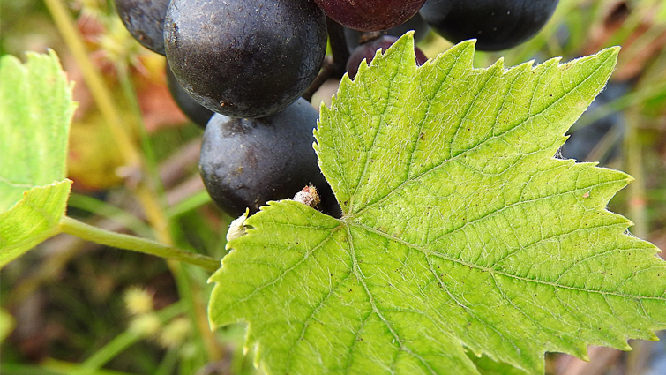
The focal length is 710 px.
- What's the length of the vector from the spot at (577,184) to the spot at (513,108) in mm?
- approximately 11 mm
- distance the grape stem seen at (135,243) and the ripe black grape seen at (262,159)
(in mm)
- approximately 19 mm
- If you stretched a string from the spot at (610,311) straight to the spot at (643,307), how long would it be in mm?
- approximately 3 mm
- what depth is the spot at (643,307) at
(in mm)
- approximately 76 mm
